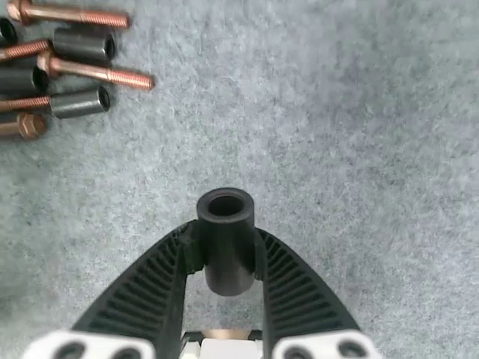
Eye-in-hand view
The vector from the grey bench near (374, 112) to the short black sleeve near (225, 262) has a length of 6.9 inches.
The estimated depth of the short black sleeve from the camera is 4.8 inches.
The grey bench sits 9.6 inches from the camera.
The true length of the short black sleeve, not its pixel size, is 1.7 inches.
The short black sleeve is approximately 0.7 inches in width.
